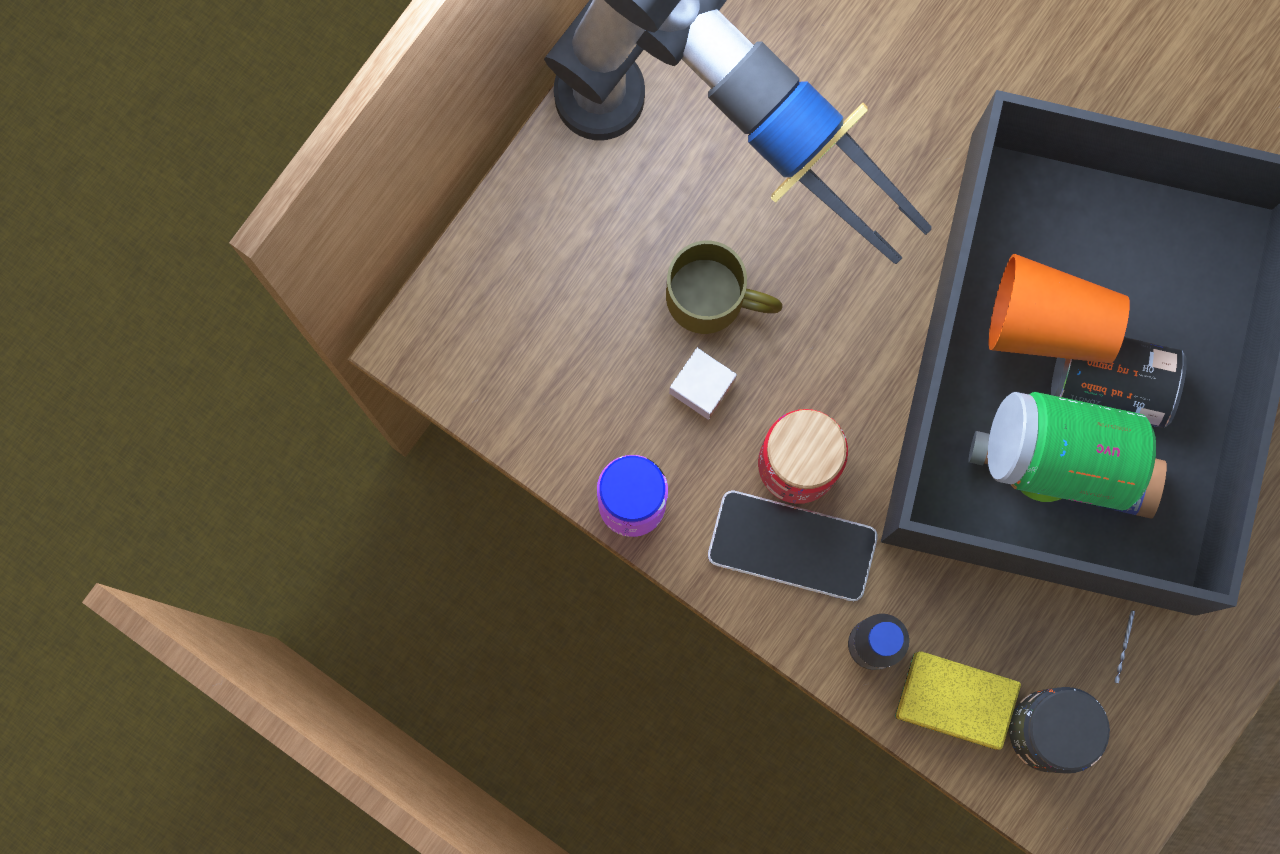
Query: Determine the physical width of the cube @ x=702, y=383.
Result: ~0.05 m
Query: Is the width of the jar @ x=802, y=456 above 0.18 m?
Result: no
